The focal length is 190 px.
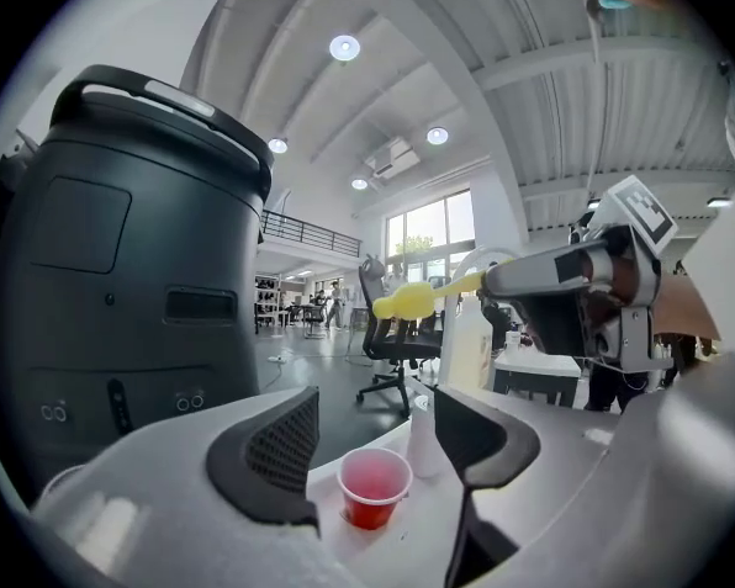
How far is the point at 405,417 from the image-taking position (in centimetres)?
114.7

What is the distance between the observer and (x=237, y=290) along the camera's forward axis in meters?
0.32

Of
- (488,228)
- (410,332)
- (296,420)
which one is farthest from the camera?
(488,228)

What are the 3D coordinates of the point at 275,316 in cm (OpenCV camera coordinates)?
(-265.7, 63.9, 509.1)

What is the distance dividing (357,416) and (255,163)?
4.712 ft

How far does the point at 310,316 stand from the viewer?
16.184 ft

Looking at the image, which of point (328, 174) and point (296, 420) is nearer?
point (296, 420)

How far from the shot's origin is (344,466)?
0.15 metres

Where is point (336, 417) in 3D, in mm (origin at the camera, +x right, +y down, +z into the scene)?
(-224, 860, 1155)

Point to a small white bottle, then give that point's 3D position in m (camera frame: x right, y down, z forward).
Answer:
(423, 435), at (0.072, 0.187, 0.204)

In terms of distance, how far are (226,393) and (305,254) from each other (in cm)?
597.4

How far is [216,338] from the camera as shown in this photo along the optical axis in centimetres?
27.0

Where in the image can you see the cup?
(374, 486)

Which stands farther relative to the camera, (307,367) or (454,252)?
(454,252)

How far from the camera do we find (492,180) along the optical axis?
3.58 meters

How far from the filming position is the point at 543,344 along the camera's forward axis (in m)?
0.13

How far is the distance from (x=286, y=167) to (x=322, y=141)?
1316 millimetres

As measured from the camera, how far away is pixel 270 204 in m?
4.88

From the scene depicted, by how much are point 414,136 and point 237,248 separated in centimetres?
550.3
